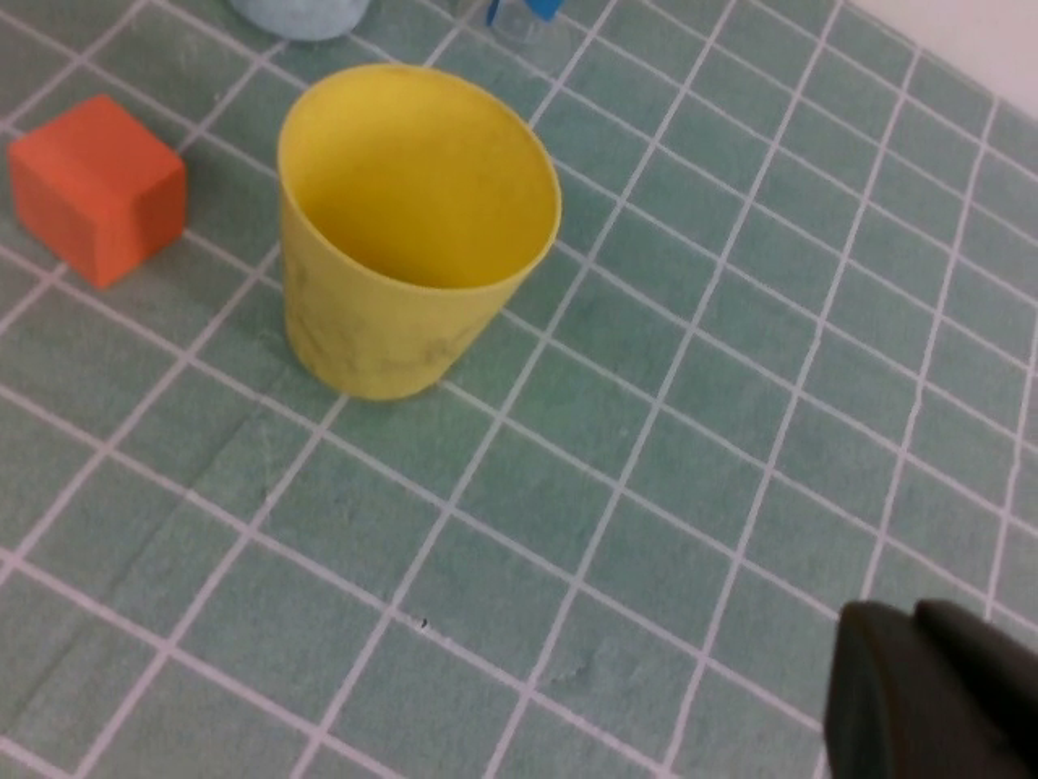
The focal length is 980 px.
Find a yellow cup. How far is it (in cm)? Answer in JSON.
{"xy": [414, 244], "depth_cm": 34.2}
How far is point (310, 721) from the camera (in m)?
0.28
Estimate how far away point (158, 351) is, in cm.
31.8
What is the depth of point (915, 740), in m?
0.08
